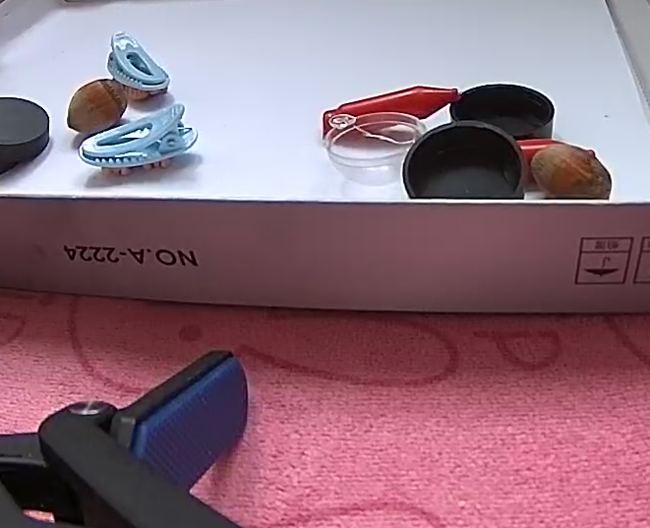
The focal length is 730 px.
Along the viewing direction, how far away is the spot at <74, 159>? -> I'd say 0.249 m.
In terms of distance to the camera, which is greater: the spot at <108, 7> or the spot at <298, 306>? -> I think the spot at <108, 7>.
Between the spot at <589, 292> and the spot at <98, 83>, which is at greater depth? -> The spot at <98, 83>, I'd say.
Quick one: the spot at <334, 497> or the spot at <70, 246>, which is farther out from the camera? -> The spot at <70, 246> is deeper.
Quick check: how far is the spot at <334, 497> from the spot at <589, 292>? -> Straight line: 0.075 m.
